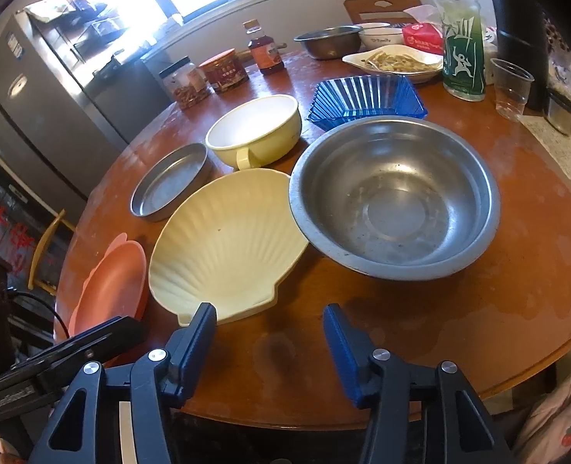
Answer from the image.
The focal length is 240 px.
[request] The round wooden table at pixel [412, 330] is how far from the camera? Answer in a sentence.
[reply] From where the picture was taken, the round wooden table at pixel [412, 330] is about 0.12 meters away.
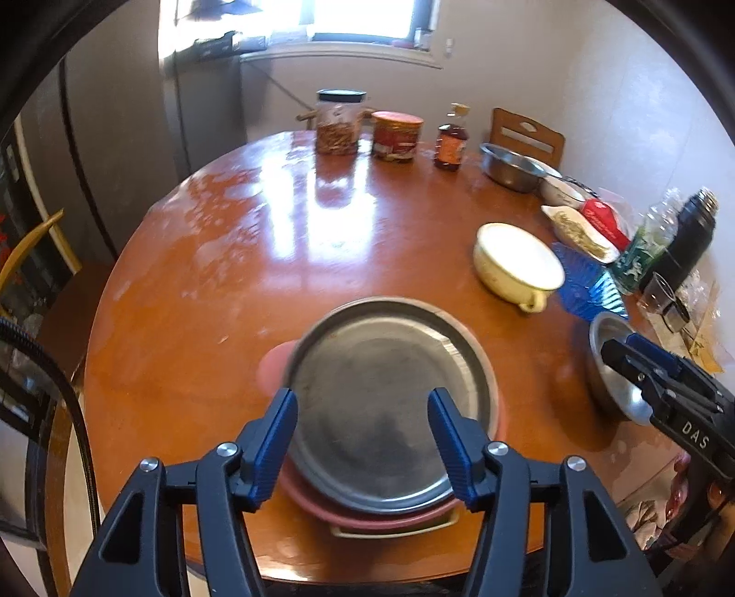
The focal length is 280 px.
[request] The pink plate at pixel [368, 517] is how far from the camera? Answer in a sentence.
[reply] From where the picture was taken, the pink plate at pixel [368, 517] is about 0.13 meters away.
